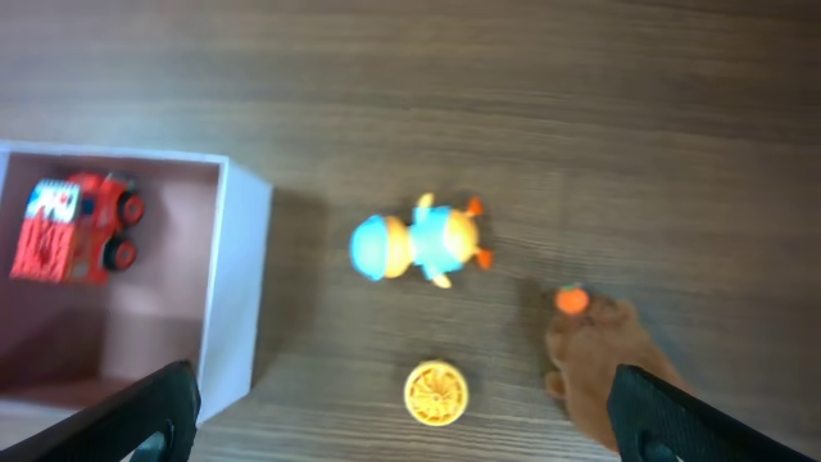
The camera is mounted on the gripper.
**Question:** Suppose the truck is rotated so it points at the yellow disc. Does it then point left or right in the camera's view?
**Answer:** right

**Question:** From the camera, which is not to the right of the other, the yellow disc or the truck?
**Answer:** the truck

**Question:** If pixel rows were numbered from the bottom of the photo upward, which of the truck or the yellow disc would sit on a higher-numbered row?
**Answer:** the truck

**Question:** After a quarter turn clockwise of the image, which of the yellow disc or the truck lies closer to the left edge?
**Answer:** the yellow disc

